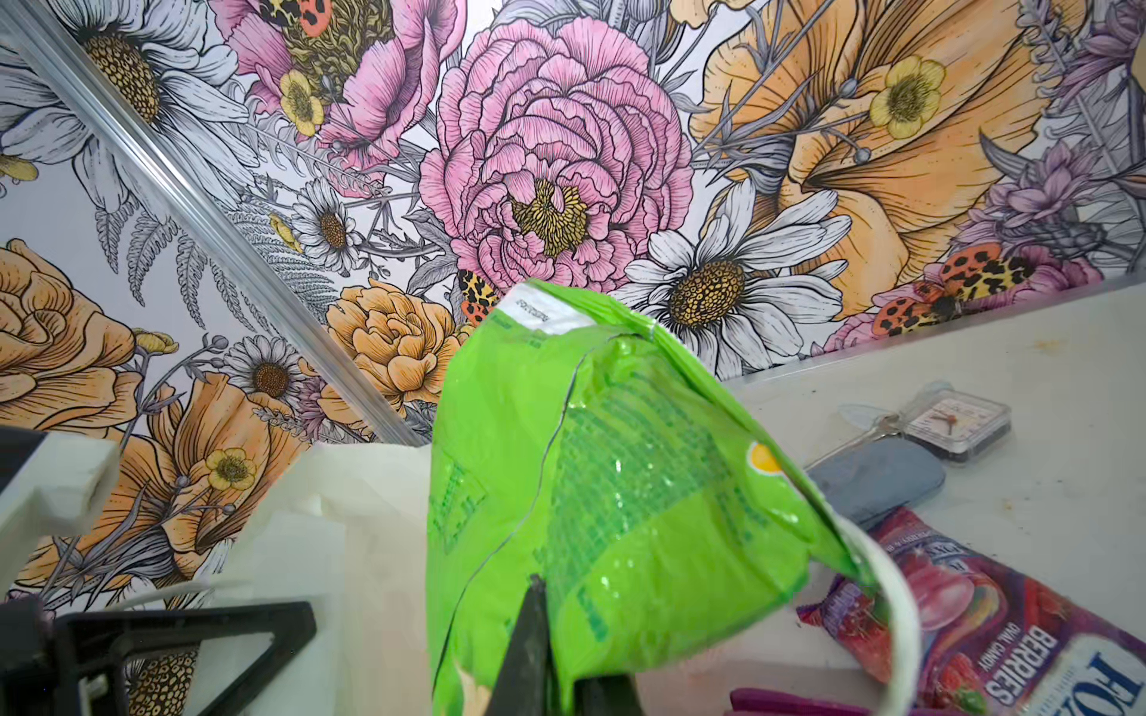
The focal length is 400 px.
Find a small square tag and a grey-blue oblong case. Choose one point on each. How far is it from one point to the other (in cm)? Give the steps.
Small square tag: pixel (958, 424), depth: about 36.4 cm
Grey-blue oblong case: pixel (881, 478), depth: about 35.5 cm
Difference across the image: about 8.9 cm
Depth difference = 36.4 - 35.5 = 0.9 cm
Straight-line distance = sqrt(difference across the image^2 + depth difference^2) = sqrt(8.9^2 + 0.9^2) = 8.9 cm
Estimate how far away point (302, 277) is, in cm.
66.6
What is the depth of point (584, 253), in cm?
54.4
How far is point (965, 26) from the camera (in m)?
0.35
